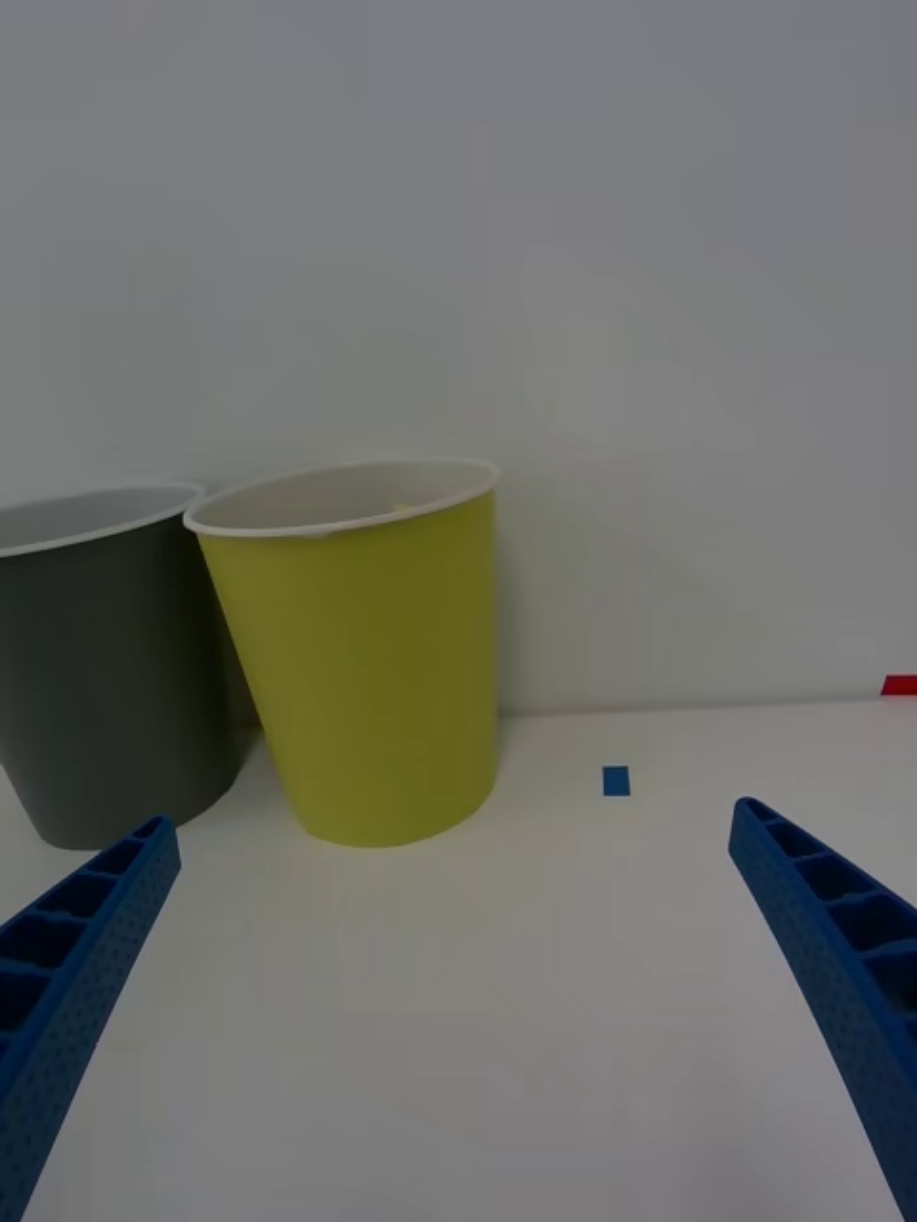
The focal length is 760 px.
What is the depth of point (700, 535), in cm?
57.1
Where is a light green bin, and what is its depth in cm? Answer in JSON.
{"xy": [375, 650], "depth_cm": 43.8}
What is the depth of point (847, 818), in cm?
47.9
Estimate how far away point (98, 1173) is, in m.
0.32
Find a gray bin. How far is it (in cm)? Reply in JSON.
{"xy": [106, 661], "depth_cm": 47.4}
